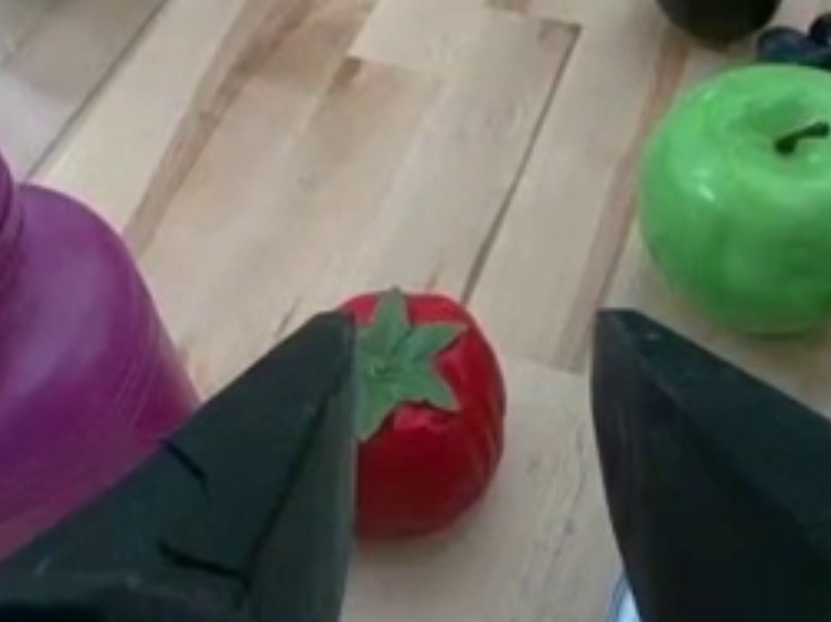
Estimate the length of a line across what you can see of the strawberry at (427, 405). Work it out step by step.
Physical size ≈ 6.3 cm
Edge pixels: (422, 291), (434, 529)
Size in the image = sqrt((434 - 422)^2 + (529 - 291)^2) = 238 px
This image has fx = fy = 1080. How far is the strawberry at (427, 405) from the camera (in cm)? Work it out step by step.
Depth = focal length * physical size / size in the image = 1080 * 6.3 / 238 = 28.6 cm
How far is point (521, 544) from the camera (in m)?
0.308
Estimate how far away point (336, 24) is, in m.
0.456
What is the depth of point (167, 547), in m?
0.061
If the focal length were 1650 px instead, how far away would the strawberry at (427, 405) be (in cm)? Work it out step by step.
Depth = focal length * physical size / size in the image = 1650 * 6.3 / 238 = 43.7 cm
